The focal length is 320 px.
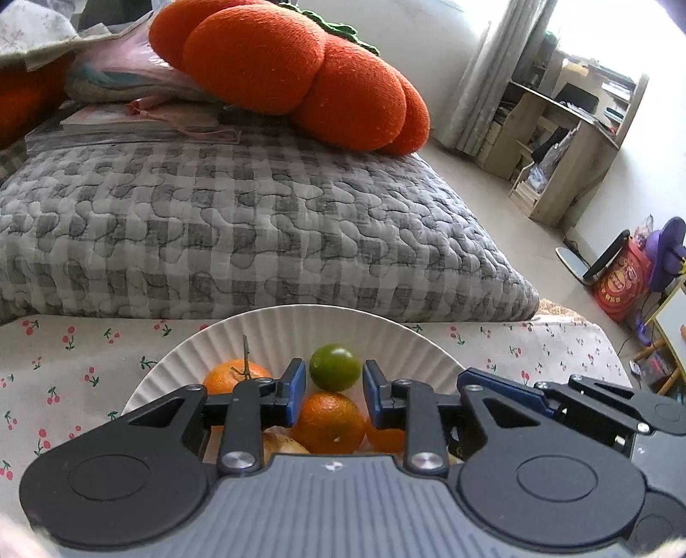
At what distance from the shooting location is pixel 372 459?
0.061m

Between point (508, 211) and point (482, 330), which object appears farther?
point (508, 211)

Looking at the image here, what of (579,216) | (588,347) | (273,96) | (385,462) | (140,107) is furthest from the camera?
(579,216)

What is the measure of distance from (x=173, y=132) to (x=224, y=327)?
0.729 feet

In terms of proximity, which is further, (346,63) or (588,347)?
(588,347)

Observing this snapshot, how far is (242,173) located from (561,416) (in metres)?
0.267

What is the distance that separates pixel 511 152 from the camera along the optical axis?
6.130 ft

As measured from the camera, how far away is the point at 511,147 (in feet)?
6.029

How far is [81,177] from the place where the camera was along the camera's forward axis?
182mm

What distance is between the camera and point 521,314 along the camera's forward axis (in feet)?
1.028

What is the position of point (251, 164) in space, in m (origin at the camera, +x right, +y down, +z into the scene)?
(-0.068, -0.107, 0.245)

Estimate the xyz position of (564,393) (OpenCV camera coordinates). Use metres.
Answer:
(0.113, 0.049, 0.120)

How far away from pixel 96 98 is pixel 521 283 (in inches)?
22.01

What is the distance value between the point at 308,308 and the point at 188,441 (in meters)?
0.126

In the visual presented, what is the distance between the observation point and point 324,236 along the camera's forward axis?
0.741ft

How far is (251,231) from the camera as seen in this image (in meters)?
0.209

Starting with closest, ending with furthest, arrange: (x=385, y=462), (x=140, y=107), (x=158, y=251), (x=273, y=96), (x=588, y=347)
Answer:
(x=385, y=462) → (x=158, y=251) → (x=273, y=96) → (x=140, y=107) → (x=588, y=347)

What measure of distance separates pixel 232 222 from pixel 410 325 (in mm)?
157

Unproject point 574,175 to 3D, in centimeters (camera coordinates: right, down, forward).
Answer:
(140.1, -68.8, 136.9)

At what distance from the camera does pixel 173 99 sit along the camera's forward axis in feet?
1.002

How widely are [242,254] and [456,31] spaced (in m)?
2.366

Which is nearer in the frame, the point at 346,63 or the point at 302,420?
the point at 302,420

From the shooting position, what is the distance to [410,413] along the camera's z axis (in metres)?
0.081
